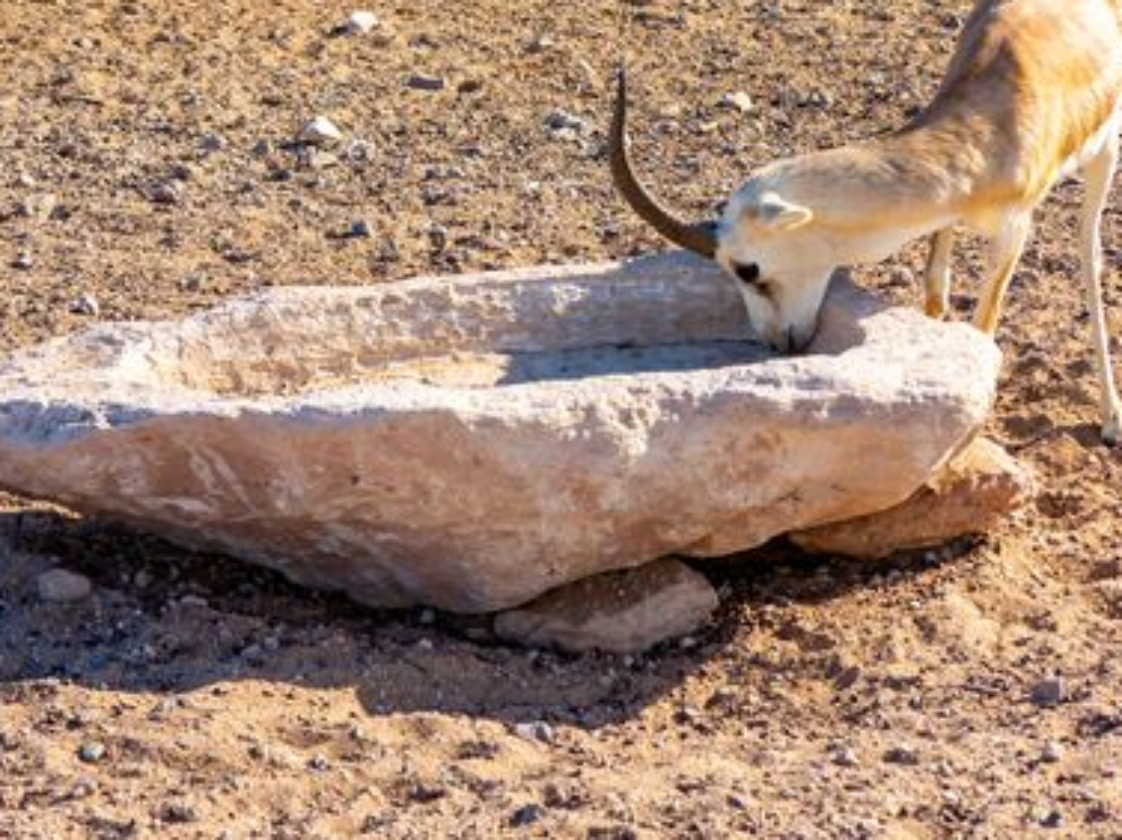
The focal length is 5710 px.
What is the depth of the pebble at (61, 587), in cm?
1529.7
